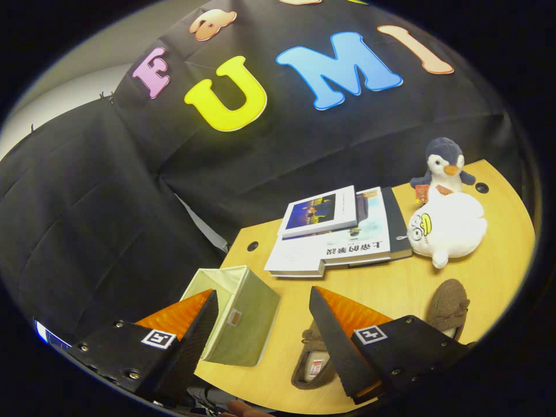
> Estimate the depth separation of the pale green fabric storage box near column 239, row 315 relative to the spot at column 146, row 325. Answer in centimeters. Use a full sentence.
The offset in depth of the pale green fabric storage box near column 239, row 315 relative to the spot at column 146, row 325 is 24.6 cm.
> Which is farther out, the spot at column 246, row 91 or the spot at column 137, row 180? Use a full sentence.
In terms of distance to the camera, between the spot at column 246, row 91 and the spot at column 137, row 180 the larger belongs to the spot at column 137, row 180.
> The spot at column 211, row 89 is how far from the camera? Answer in centimeters. Use a full sentence.
The spot at column 211, row 89 appears at a camera distance of 60.0 cm.
> the spot at column 374, row 116 further than 30 cm from cam
(Y/N)
Y
> Which one's nearer, the spot at column 337, row 316 or the spot at column 213, row 152? Use a full sentence.
Between the spot at column 337, row 316 and the spot at column 213, row 152, the one closer to the camera is the spot at column 337, row 316.
> Please give distance of the pale green fabric storage box near column 239, row 315 from the spot at column 146, row 325. Answer in centimeters. Use a full sentence.
Measured in 3D, the distance from the pale green fabric storage box near column 239, row 315 to the spot at column 146, row 325 is 29.7 cm.
> Can you estimate how far the spot at column 213, row 152 is from the spot at column 374, row 116? Answer in centimeters. Use a full sentence.
The real-world distance between the spot at column 374, row 116 and the spot at column 213, row 152 is approximately 68.5 cm.
